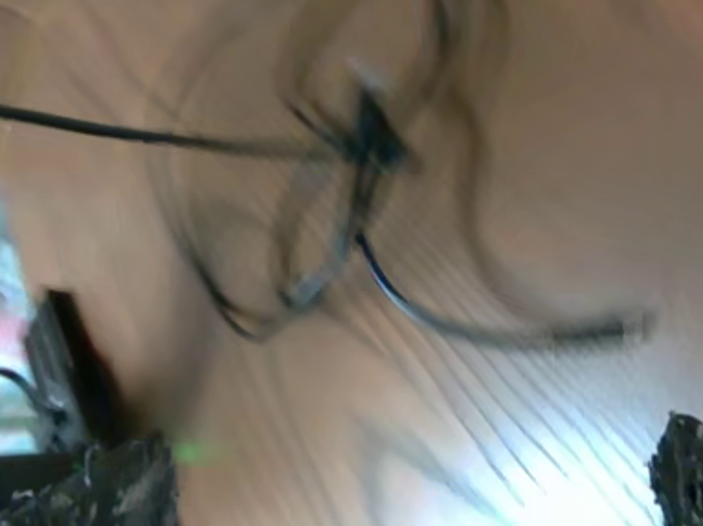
> Can you measure the spot at pixel (x=535, y=209) to the spot at pixel (x=140, y=17)?
A. 104mm
B. 215mm
C. 924mm
D. 445mm
D. 445mm
> Is the camera closer to the spot at pixel (x=140, y=17) than to the spot at pixel (x=156, y=499)?
A. No
B. Yes
A. No
> So is the spot at pixel (x=470, y=164) further from the camera than 100mm, would you say?
A. No
B. Yes
B. Yes
> How much more distant than the spot at pixel (x=535, y=209) is the spot at pixel (x=404, y=206)?
A. 99mm
B. 51mm
B. 51mm
